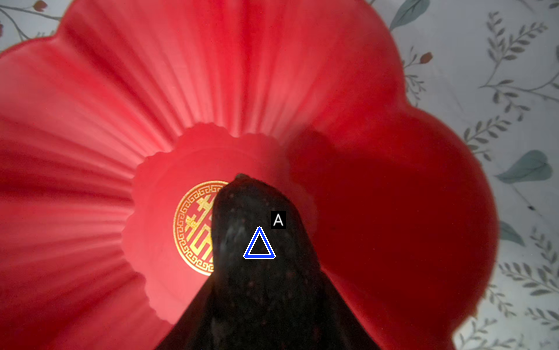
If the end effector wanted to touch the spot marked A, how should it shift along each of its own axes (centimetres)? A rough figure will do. left by 0, up by 4, back by 1
